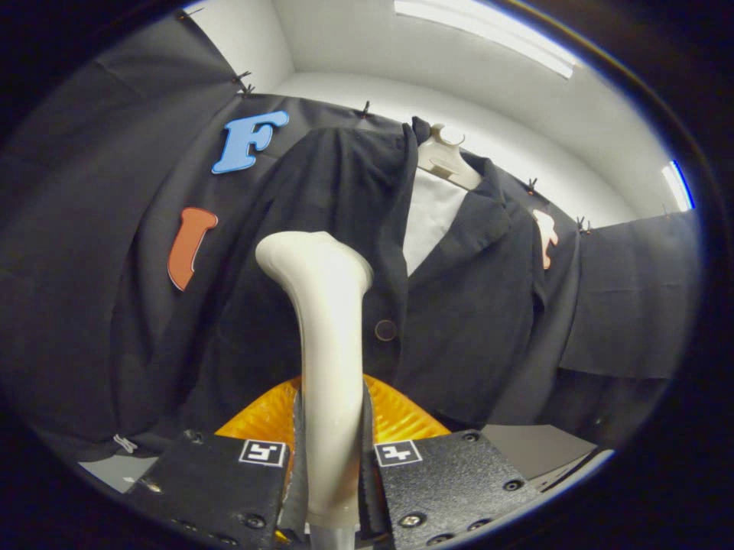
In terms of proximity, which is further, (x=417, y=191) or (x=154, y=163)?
(x=154, y=163)

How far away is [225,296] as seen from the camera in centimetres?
21.0

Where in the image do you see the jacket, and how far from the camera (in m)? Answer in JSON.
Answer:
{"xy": [330, 198], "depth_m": 0.255}

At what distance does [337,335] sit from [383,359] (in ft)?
0.380

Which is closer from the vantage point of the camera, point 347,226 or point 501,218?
point 347,226

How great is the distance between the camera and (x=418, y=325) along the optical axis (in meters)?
0.237

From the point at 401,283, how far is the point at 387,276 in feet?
0.045

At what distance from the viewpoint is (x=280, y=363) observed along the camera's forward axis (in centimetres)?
19.9

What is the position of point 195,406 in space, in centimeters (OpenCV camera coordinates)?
(-16.3, 14.8, 16.8)

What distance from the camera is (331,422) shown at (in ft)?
0.313

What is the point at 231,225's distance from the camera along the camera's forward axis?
0.773 ft

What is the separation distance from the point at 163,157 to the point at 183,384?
818 mm

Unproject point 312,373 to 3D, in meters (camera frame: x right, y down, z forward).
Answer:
(-0.026, 0.055, 0.112)

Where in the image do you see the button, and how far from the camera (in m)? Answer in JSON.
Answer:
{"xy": [385, 330], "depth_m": 0.224}

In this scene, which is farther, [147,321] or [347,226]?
[147,321]

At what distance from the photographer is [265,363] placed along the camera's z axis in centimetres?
19.6

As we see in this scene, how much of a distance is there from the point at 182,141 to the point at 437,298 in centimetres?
96.6

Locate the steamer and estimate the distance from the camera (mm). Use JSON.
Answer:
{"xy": [324, 336], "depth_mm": 120}

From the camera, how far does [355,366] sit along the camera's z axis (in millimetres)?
119

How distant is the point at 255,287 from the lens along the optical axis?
208 mm
